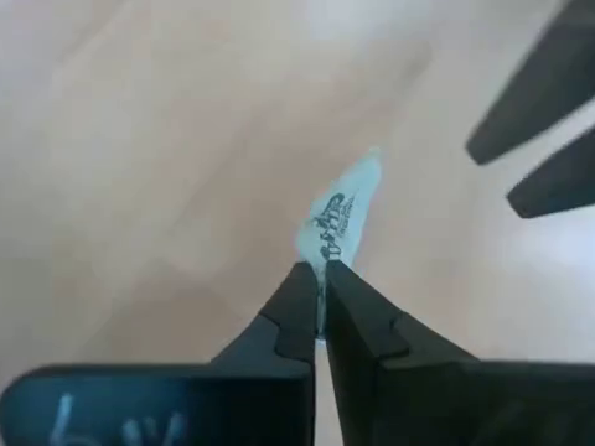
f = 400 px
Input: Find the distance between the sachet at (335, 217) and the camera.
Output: About 12.0 centimetres
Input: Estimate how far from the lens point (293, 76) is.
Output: About 13.4 centimetres
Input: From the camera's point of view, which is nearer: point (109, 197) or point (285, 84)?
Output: Point (109, 197)
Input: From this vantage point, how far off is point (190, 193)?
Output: About 10.9 centimetres
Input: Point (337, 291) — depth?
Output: About 8.5 centimetres
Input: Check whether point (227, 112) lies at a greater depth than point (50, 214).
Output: Yes
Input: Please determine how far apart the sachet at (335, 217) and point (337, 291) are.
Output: About 3.9 centimetres
